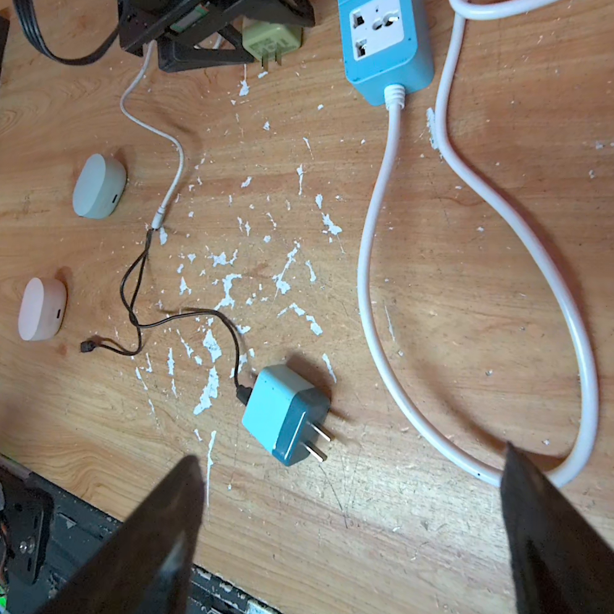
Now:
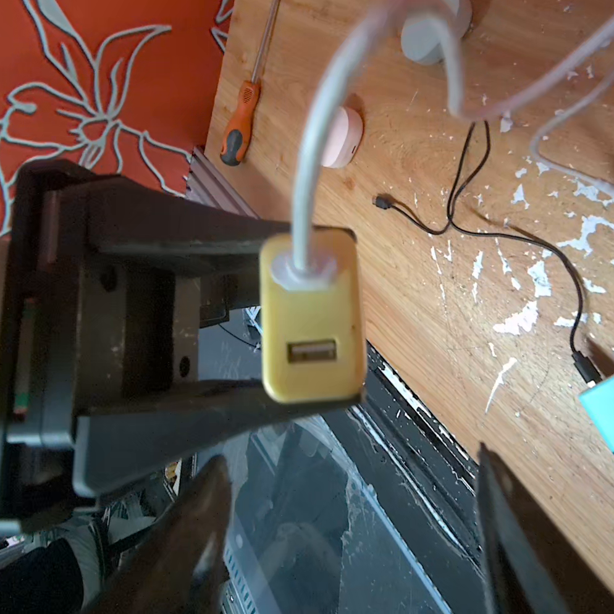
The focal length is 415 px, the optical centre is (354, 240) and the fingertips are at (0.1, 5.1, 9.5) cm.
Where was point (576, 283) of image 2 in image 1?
[232, 332]
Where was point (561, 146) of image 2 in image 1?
[198, 236]
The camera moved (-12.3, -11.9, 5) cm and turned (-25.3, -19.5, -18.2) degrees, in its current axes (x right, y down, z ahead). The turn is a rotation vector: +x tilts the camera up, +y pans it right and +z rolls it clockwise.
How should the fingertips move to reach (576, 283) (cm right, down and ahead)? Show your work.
Match in image 1: (232, 332)
Lens distortion: small
Without the rotation = (232, 332) rotated by (25.3, 19.5, 18.2) degrees = (383, 128)
Shift in x = 383 − 576 = -193 px
Pixels from centre = 383 − 354 = 29 px
Depth = (focal length × move right − pixels from centre × move ahead) / shift = (415 × (-12.3) − 29 × 5) / (-193) = (-5104.5 − 145) / (-193) = -5249.5 / (-193) = 27.2 cm
Right of the camera ≈ 14.5 cm
Down from the camera ≈ 2.6 cm
From the fingertips = (right, down, depth) − fingertips = (14.5, 2.6, 27.2) − (0.1, 5.1, 9.5) = (14.4, -2.5, 17.7) cm
Between the fingers? no
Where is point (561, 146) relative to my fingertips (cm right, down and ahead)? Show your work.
Match in image 1: (198, 236)
Lens distortion: small
Without the rotation = (198, 236) rotated by (25.3, 19.5, 18.2) degrees = (376, 16)
Shift in x = 376 − 561 = -185 px
Pixels from centre = 376 − 354 = 22 px
Depth = (focal length × move right − pixels from centre × move ahead) / shift = (415 × (-12.3) − 22 × 5) / (-185) = (-5104.5 − 110) / (-185) = -5214.5 / (-185) = 28.2 cm
Right of the camera ≈ 14.1 cm
Down from the camera ≈ -5.9 cm
From the fingertips = (right, down, depth) − fingertips = (14.1, -5.9, 28.2) − (0.1, 5.1, 9.5) = (14.0, -11.0, 18.7) cm
Between the fingers? no
